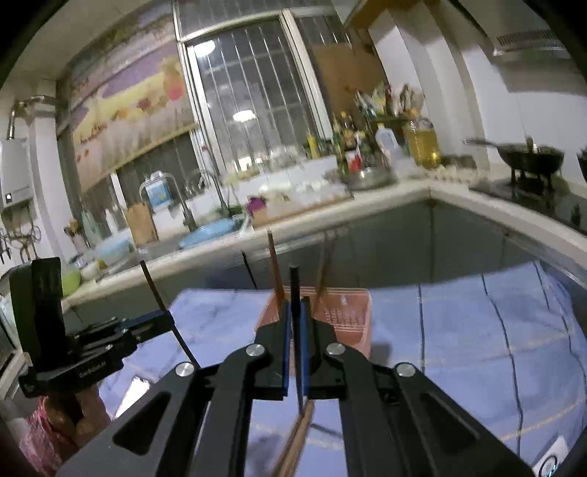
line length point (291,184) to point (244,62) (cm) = 97
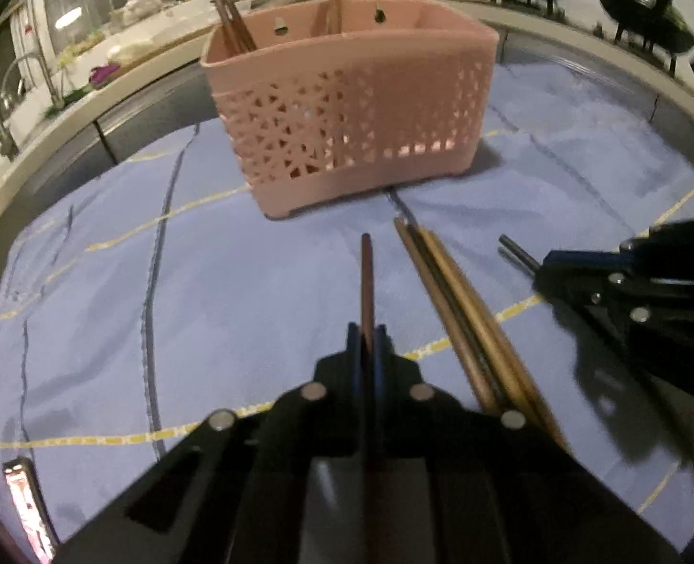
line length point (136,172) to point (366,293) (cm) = 29
